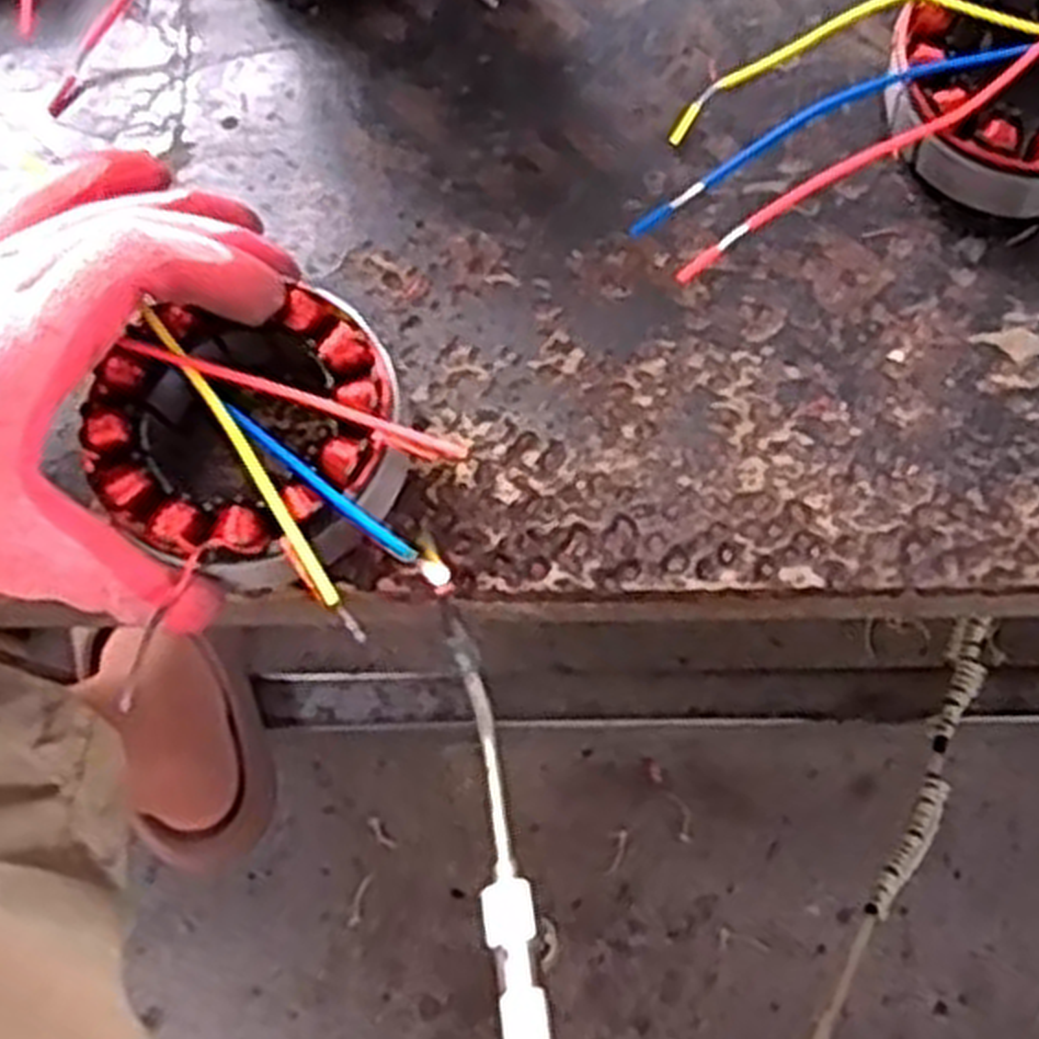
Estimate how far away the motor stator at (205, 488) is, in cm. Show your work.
Opposite edges: (76, 443), (447, 443)
Actual size ~ 10.7 cm
Apparent size = 447 - 76 = 371 px
Focal length ~ 1250 px
Depth = focal length * actual size / apparent size = 1250 * 10.7 / 371 = 36.1 cm
